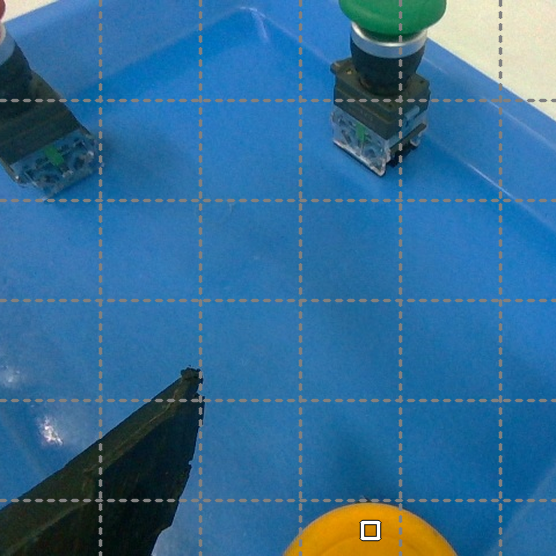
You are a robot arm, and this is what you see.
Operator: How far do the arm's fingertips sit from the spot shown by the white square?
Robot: My estimate: 2.8cm.
